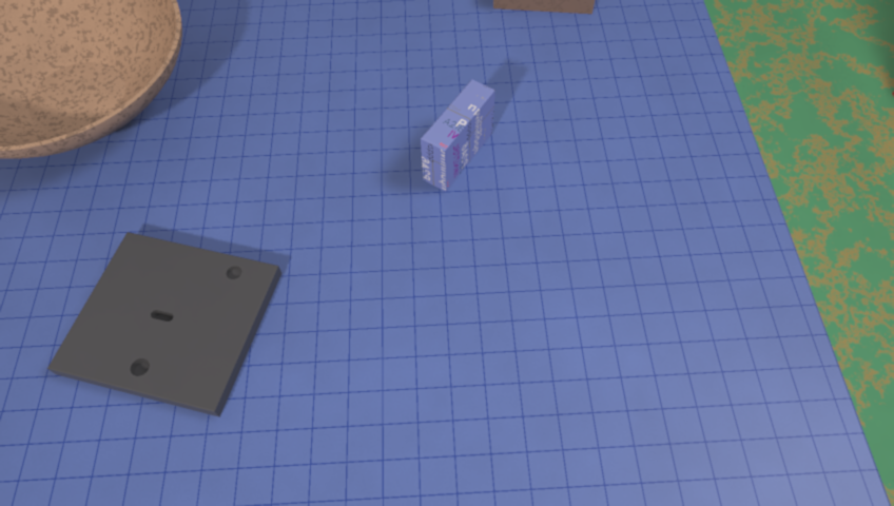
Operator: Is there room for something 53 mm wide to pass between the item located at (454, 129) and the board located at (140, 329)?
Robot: yep
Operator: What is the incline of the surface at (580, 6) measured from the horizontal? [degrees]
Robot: 90
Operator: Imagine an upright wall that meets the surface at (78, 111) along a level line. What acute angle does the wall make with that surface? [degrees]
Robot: 90
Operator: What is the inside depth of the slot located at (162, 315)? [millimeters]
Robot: 6
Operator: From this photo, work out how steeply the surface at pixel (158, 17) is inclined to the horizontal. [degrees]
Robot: 46
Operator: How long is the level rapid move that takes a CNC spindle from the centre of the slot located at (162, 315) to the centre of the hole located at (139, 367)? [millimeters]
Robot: 28
